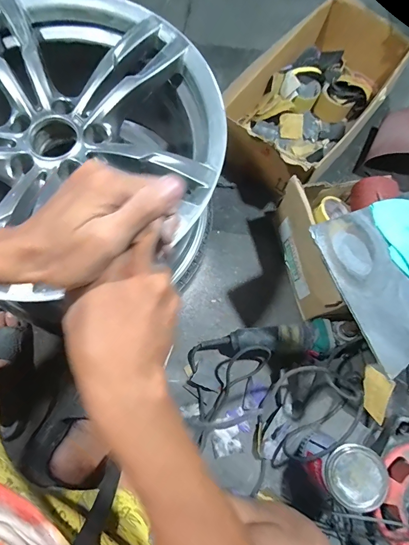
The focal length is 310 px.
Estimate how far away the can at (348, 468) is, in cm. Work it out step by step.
Opposite edges: (306, 434), (381, 505)
Real span ≈ 19.5 cm
Span in the image = √((381 - 306)² + (505 - 434)²) = 103 px
Distance = focal length × real span / span in the image = 310 × 19.5 / 103 = 58.7 cm
